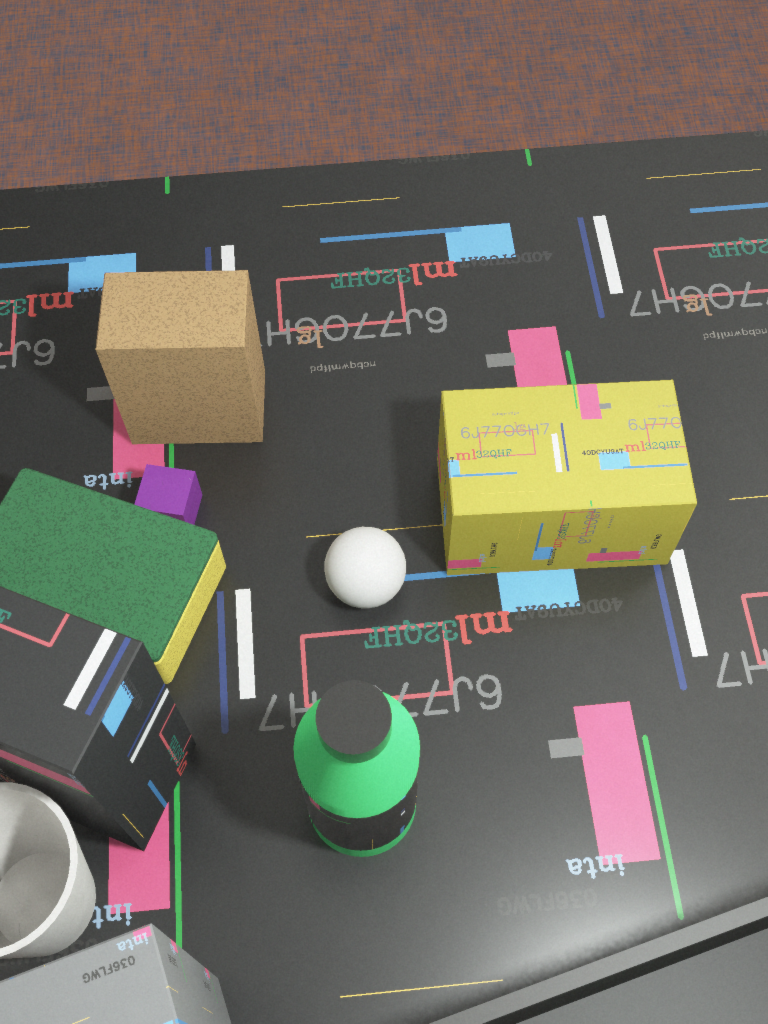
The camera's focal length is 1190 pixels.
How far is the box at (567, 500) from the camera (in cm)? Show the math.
Real size ≈ 9.9 cm
Endpoints: (562, 385), (571, 568)
Size in the image = √((571 − 562)² + (568 − 385)²) = 183 px
Depth = focal length × real size ÷ size in the image = 1190 × 9.9 ÷ 183 = 64.4 cm
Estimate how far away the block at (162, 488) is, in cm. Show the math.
Real size ≈ 3.4 cm
Endpoints: (141, 482), (200, 499)
Size in the image = √((200 − 141)² + (499 − 482)²) = 61 px
Depth = focal length × real size ÷ size in the image = 1190 × 3.4 ÷ 61 = 66.3 cm
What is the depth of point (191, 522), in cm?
65.2
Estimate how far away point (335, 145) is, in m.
1.64
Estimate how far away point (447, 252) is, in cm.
74.5
